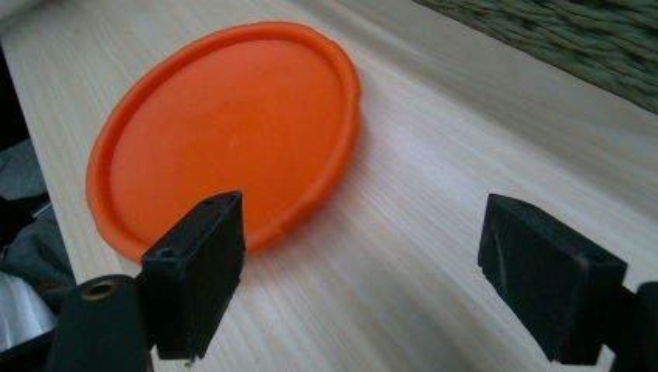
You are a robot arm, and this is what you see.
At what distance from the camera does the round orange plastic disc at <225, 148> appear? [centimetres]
18.8 cm
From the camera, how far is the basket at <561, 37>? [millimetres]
148 mm
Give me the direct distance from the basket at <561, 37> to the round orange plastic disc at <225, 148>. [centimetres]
17.1 cm
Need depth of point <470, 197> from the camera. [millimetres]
144 mm
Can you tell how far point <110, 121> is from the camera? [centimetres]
20.0 cm
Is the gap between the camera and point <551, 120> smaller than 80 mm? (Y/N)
N
